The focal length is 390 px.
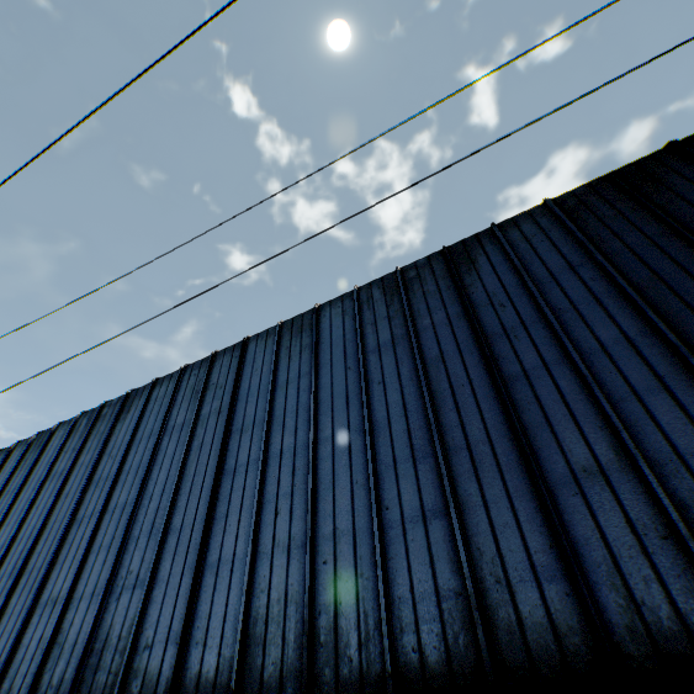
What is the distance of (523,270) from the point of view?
9.35 m

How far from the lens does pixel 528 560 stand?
5848 millimetres

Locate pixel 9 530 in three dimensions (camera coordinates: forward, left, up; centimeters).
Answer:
(1340, 1165, -634)

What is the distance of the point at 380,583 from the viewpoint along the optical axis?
256 inches

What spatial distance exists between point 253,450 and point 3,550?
33.4 feet

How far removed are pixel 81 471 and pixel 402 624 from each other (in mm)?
12502

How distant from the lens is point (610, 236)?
8912 mm

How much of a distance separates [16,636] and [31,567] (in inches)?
83.1

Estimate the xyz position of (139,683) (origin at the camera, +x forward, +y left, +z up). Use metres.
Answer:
(7.56, 4.03, -6.55)

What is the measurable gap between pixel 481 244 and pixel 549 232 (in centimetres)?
166

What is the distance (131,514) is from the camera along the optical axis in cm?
1068

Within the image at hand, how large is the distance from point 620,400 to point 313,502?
6003 mm

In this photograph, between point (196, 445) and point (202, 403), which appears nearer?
point (196, 445)

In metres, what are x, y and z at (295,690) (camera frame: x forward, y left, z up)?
(6.22, 0.83, -5.48)

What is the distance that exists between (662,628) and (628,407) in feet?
10.1

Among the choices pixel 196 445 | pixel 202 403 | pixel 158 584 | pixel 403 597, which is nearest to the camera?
pixel 403 597

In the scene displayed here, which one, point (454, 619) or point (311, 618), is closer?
point (454, 619)

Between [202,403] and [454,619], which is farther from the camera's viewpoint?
[202,403]

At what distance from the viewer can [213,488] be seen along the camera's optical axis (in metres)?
9.75

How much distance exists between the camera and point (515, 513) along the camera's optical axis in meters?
6.32

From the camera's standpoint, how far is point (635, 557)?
5.30 meters

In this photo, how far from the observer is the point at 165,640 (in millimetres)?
7878

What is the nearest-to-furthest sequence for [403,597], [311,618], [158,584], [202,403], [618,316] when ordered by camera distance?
[403,597]
[311,618]
[618,316]
[158,584]
[202,403]
